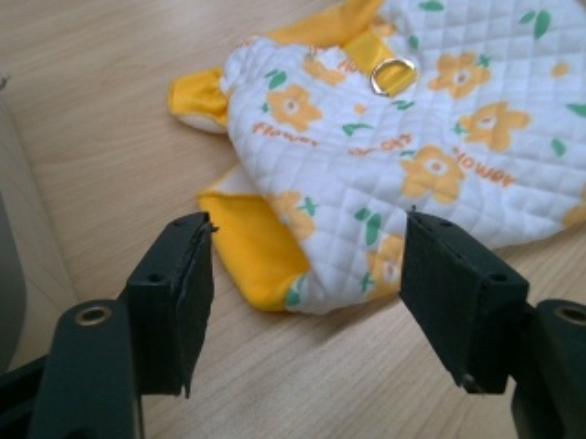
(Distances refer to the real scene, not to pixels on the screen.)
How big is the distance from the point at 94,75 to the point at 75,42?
5.1 centimetres

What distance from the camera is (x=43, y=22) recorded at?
1.016 ft

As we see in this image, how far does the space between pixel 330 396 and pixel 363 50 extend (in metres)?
0.198

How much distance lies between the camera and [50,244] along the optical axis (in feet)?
0.565

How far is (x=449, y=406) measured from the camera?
149 mm

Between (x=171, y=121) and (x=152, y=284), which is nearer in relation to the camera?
(x=152, y=284)

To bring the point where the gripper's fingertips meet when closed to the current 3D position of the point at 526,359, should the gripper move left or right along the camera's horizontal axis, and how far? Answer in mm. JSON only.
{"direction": "right", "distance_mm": 38}

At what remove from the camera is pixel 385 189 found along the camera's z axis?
162 mm

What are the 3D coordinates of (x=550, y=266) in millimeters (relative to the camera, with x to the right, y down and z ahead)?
(113, 21, 182)

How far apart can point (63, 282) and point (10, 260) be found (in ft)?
0.245

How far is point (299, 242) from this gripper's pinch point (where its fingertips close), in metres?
0.036

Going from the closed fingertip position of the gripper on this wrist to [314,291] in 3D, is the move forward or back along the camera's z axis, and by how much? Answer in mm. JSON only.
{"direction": "forward", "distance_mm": 36}

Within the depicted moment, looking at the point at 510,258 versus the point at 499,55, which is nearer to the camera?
the point at 510,258

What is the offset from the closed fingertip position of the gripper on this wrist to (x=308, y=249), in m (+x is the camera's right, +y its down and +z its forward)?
(0.003, 0.004, 0.033)

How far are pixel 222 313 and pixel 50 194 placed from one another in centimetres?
12.2

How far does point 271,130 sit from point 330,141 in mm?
28

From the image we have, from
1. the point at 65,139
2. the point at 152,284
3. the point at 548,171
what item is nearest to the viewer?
the point at 152,284

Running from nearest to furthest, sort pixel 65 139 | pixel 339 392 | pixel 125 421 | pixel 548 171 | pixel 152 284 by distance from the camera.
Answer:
pixel 125 421, pixel 152 284, pixel 339 392, pixel 548 171, pixel 65 139

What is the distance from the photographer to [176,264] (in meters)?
0.076

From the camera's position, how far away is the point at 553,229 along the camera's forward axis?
0.181 metres

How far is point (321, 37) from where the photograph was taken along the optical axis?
25.3 centimetres

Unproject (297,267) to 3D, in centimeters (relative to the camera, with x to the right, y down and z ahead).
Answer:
(0.2, 2.1, 17.2)

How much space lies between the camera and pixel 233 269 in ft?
0.576

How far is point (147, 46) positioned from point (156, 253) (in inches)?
10.22

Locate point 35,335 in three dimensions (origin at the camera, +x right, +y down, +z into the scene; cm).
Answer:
(-5.6, 2.5, 8.2)

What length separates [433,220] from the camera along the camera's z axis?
0.097m

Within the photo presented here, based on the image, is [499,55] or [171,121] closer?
[499,55]
